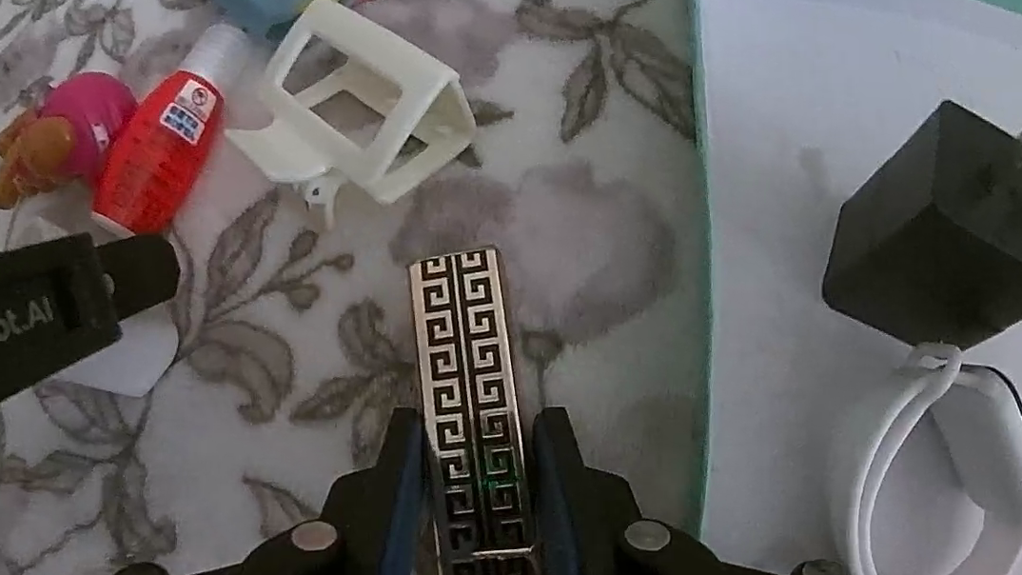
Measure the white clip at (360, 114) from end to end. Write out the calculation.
True size ≈ 4.4 cm
Edges: (304, 196), (410, 43)
Apparent size = √((410 - 304)² + (196 - 43)²) = 186 px
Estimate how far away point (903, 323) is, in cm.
10.4
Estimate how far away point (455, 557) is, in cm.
10.7
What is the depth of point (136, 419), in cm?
14.4
